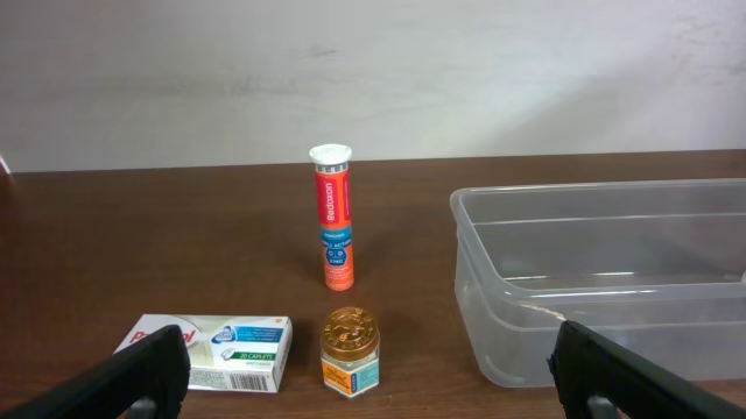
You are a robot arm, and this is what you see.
how should the end effector move to reach the white Panadol box at (237, 345), relative to itself 9.6 centimeters to the left; 13.1 centimeters down; 12.6 centimeters forward.
Is the gold embossed lid at (351, 338) less than 30 centimeters from where the fingers end? (Y/N) Y.
would 40 centimeters of forward travel leave the gripper short of the container at (614, 256)
(Y/N) N.
Tell me the sideways offset of the container at (614, 256) relative to the end effector. 22.7 centimeters to the right.
